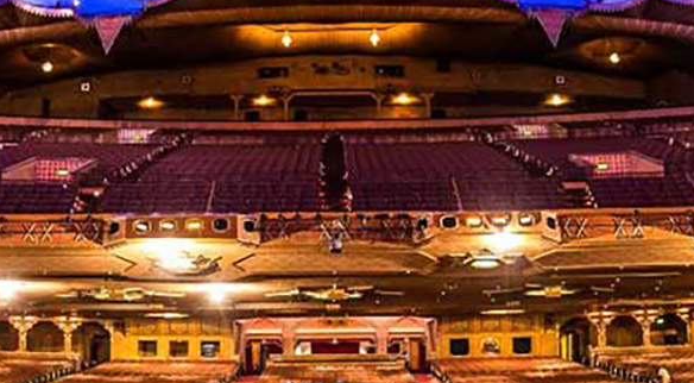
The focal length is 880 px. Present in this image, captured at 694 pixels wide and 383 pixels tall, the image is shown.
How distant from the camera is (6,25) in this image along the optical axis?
33133mm

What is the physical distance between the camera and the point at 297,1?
33.1 meters

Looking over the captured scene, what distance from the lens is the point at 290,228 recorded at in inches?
700

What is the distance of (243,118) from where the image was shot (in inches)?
1506

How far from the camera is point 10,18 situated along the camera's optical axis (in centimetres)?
3284

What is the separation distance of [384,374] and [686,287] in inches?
398

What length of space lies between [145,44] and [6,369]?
13.3 m

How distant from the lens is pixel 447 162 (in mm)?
26766

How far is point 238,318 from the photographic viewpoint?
34.1 meters

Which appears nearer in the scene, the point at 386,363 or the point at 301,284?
the point at 301,284

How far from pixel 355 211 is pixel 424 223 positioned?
57.5 inches

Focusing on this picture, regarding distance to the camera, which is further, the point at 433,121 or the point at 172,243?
the point at 433,121

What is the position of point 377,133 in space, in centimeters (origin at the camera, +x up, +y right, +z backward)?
(231, 119, -3501)

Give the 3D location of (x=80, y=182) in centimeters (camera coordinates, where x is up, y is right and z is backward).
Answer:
(24, -684, -2252)

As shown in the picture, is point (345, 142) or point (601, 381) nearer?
point (601, 381)

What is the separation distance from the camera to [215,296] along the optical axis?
88.3 ft

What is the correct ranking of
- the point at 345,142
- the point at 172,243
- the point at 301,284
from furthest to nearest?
the point at 345,142 → the point at 301,284 → the point at 172,243

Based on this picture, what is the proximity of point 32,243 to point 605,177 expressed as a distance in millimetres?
13262

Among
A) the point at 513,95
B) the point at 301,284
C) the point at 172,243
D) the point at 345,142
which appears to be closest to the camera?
the point at 172,243

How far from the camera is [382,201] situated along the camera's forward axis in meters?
21.4

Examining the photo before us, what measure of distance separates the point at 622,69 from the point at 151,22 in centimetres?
2021

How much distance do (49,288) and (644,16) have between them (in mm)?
23066

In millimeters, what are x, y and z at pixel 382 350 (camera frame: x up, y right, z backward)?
(-5879, 1291, -33333)
